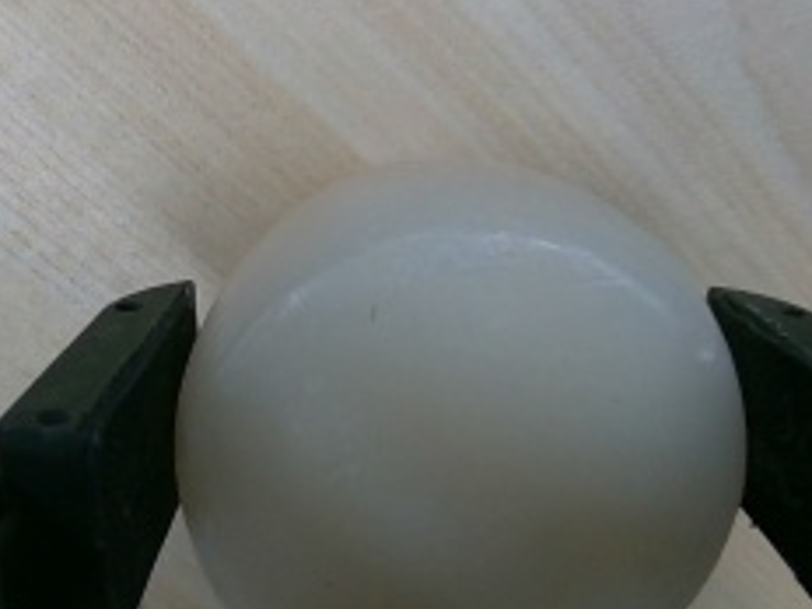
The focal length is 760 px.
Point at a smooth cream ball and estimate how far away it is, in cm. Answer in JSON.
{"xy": [460, 453], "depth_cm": 7.2}
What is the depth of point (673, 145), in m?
0.125
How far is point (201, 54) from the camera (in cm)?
11.7
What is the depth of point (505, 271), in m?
0.070
